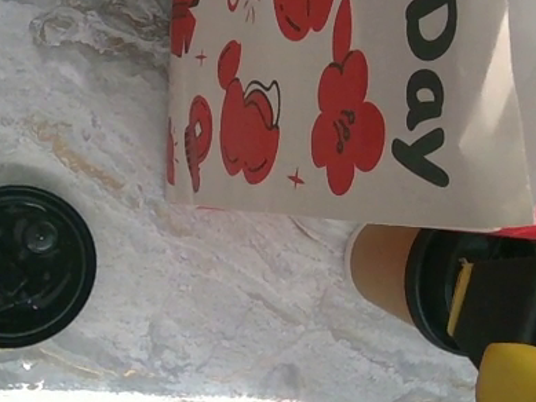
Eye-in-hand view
Holding the black lid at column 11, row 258 still, which way must the gripper be shifted, right or left as the camera sees it, to end up at the black lid?
Answer: left
After a horizontal flip of this photo, the gripper would be on which side of the black lid: right or left?
Answer: left
